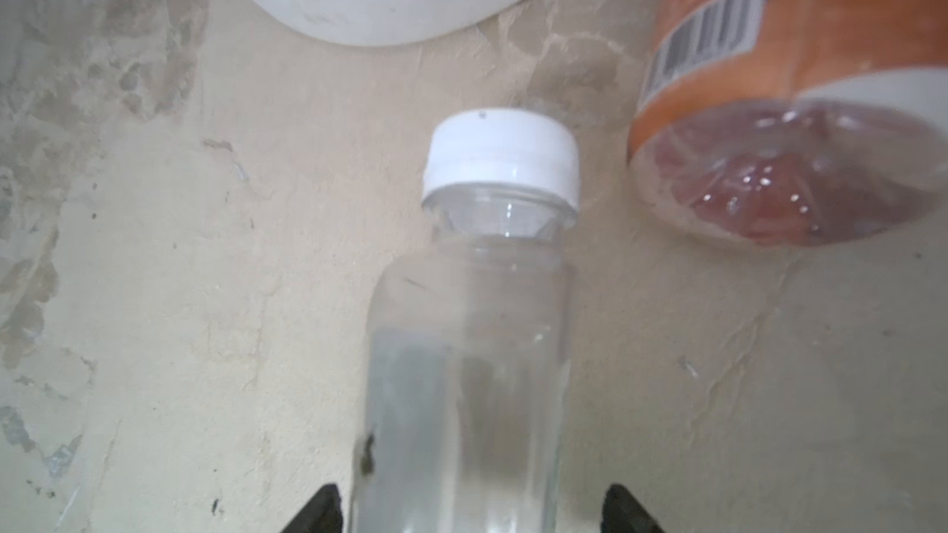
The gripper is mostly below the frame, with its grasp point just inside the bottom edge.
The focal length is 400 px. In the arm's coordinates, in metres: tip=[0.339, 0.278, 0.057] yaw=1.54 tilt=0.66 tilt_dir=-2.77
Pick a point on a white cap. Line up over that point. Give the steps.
White cap: at (501, 152)
Where the gripper would land: (504, 470)
Offset right in the picture ~ 0.013 m
Offset up in the picture ~ 0.076 m
Picture right, in the arm's axes = (cos(yaw), sin(yaw)) = (cos(1.54), sin(1.54)) = (0.031, 1.000)
Picture up, in the arm's axes = (-sin(yaw), cos(yaw)) = (-1.000, 0.031)
Move = offset right * picture right + offset up * picture up = 0.013 * (0.031, 1.000) + 0.076 * (-1.000, 0.031) = (-0.076, 0.015) m
New position = tip + move = (0.339, 0.278) + (-0.076, 0.015) = (0.263, 0.293) m
Distance to move = sqrt((-0.076)**2 + 0.015**2) = 0.077 m
Lined up before moving (within 0.02 m)? 0.077 >= 0.02, so no
